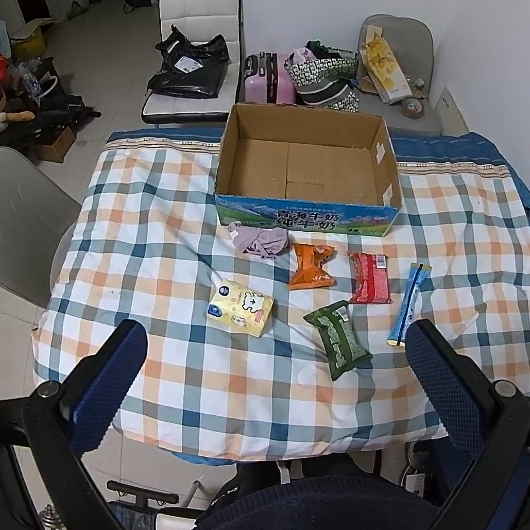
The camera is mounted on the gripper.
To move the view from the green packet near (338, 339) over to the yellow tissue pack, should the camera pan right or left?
Left.
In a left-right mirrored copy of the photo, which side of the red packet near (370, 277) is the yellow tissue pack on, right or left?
Right.
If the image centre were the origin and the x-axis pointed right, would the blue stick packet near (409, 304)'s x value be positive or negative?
Positive.
